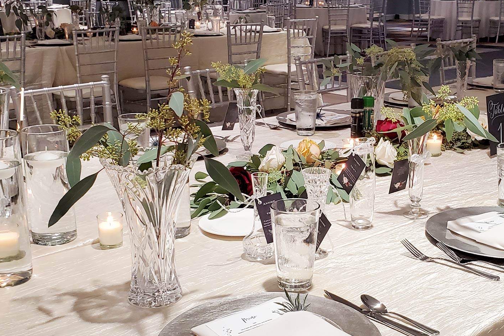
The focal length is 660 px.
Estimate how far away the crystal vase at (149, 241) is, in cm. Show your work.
Edge pixels: (151, 168), (144, 307)
True span: about 22.2 cm
Span in the image = sqrt((151 - 144)^2 + (307 - 168)^2) = 139 px
Depth = focal length * true span / span in the image = 660 * 22.2 / 139 = 105.4 cm
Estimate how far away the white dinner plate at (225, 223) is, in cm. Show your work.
Edge pixels: (198, 222), (253, 222)
True span: about 12.0 cm
Span in the image = 253 - 198 = 55 px
Depth = focal length * true span / span in the image = 660 * 12.0 / 55 = 144.0 cm
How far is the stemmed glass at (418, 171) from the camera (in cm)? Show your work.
Edge pixels: (418, 136), (417, 219)
True span: about 19.2 cm
Span in the image = sqrt((418 - 417)^2 + (219 - 136)^2) = 83 px
Depth = focal length * true span / span in the image = 660 * 19.2 / 83 = 152.7 cm
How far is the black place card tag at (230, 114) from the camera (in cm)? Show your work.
Edge pixels: (235, 101), (227, 130)
True span: about 9.6 cm
Span in the image = sqrt((235 - 227)^2 + (130 - 101)^2) = 30 px
Depth = focal length * true span / span in the image = 660 * 9.6 / 30 = 211.2 cm
